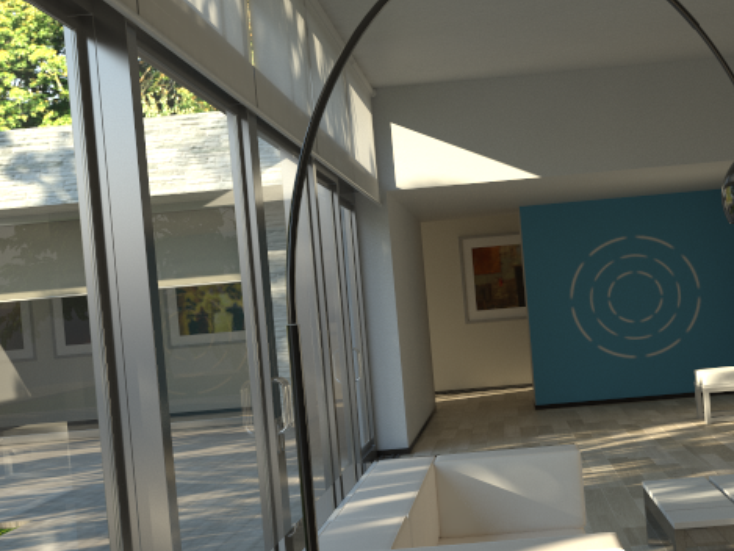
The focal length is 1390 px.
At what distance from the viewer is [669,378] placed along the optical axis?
1469cm

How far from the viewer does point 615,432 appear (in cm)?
1172

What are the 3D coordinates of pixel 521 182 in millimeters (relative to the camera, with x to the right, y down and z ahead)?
(1322, -792, 11806)

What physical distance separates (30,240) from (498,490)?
7.28 ft

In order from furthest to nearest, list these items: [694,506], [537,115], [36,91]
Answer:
[537,115] → [694,506] → [36,91]

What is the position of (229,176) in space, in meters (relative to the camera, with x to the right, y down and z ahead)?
(-0.53, -0.38, 5.46)

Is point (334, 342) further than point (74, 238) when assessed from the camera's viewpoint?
Yes

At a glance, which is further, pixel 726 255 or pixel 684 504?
pixel 726 255

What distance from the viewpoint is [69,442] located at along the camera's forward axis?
3521 millimetres

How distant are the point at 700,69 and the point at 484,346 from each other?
26.0 ft

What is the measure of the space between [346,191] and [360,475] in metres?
6.24

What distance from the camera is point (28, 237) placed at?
3372 millimetres

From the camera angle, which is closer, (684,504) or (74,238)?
(74,238)

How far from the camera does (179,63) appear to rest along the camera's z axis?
473cm

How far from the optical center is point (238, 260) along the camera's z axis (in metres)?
5.50

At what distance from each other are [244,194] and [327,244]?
134 inches

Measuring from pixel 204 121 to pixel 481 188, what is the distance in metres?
7.21

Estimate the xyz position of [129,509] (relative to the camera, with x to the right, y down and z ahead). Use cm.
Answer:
(-66, 66, 391)

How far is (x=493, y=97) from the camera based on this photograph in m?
11.5

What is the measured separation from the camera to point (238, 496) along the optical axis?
16.6 feet

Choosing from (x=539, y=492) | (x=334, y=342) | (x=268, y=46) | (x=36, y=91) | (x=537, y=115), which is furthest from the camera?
(x=537, y=115)

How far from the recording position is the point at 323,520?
390 cm

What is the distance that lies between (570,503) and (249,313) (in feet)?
5.03
